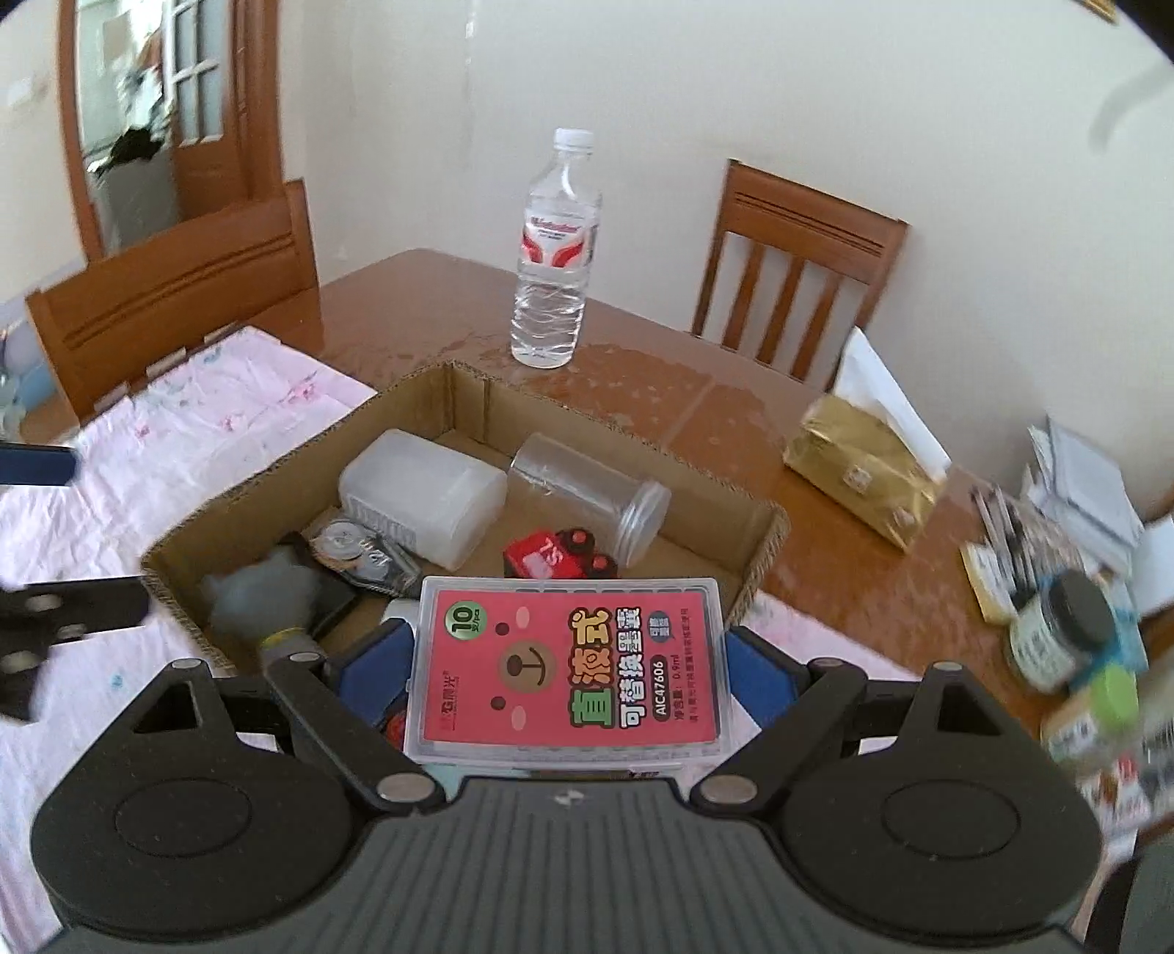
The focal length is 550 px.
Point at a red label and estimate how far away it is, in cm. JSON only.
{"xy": [519, 667], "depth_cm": 13.1}
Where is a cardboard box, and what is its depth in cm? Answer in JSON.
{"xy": [723, 534], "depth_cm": 32.3}
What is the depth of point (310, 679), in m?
0.082
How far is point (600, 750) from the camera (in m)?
0.120
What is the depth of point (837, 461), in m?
0.394
